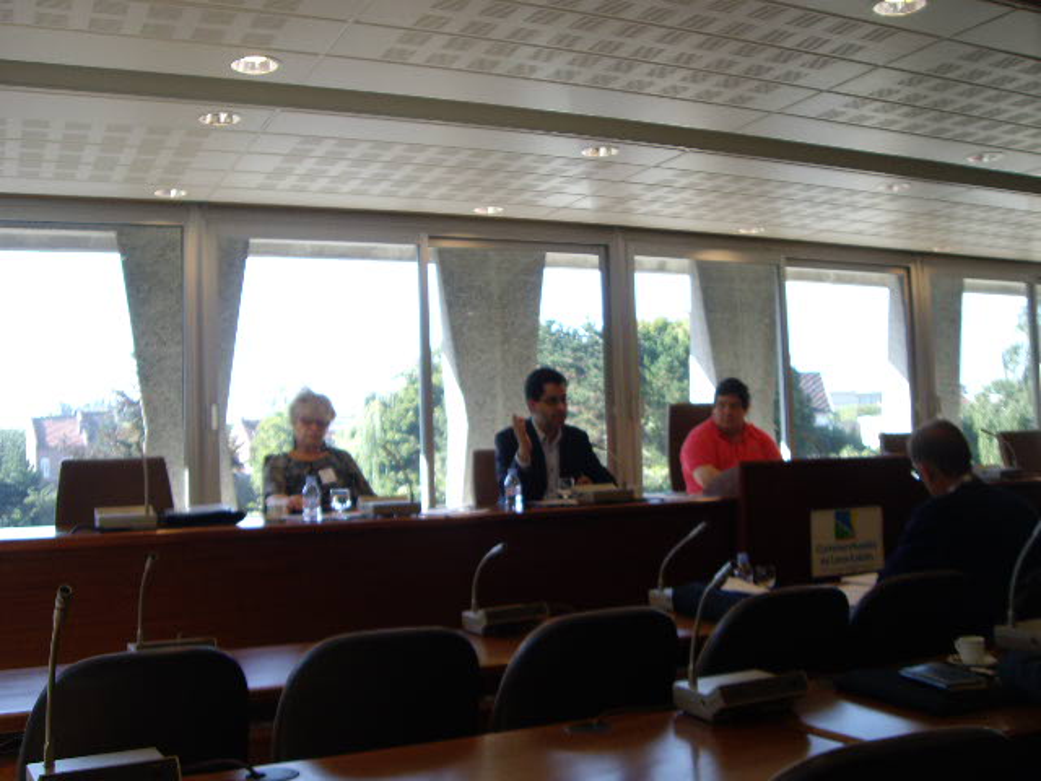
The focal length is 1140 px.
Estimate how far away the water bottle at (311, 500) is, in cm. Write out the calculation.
Edges: (312, 475), (311, 520)
Physical span ≈ 17.7 cm
Span in pixels = √((312 - 311)² + (520 - 475)²) = 45 px
Distance from the camera = focal length · physical span / span in pixels = 1140 · 17.7 / 45 = 448.4 cm
